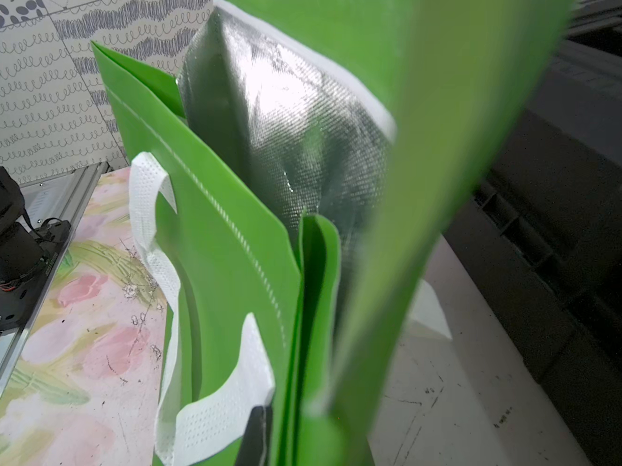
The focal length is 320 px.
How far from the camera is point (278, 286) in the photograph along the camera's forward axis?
0.088m

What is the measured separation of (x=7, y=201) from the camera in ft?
1.178

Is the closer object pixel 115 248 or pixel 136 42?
pixel 115 248

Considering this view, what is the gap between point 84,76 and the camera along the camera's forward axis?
553mm

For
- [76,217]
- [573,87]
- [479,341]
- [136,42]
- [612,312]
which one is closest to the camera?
[612,312]

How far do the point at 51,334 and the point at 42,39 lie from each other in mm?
490

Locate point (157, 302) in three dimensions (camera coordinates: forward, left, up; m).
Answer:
(0.357, 0.185, -0.079)

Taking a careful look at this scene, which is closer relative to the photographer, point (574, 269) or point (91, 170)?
point (574, 269)

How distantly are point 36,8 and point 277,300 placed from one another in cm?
70.1

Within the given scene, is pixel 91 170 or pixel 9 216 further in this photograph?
pixel 91 170

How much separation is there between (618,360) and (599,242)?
5.2 centimetres

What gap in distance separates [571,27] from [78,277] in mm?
573

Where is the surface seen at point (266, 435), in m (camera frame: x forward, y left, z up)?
(0.077, 0.011, -0.047)

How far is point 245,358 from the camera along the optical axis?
9.8cm

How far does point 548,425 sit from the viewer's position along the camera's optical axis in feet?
0.793

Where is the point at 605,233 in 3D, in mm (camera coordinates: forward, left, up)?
(172, -140, -1)

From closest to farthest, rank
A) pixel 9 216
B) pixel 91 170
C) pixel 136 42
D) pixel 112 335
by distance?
1. pixel 112 335
2. pixel 9 216
3. pixel 136 42
4. pixel 91 170

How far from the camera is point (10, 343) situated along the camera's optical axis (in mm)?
334

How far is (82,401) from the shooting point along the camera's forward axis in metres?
0.279

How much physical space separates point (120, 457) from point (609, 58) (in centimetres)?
43.5

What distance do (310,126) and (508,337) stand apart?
272 millimetres

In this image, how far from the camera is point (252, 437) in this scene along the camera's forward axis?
7.5 cm

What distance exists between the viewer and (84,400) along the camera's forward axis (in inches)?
11.01
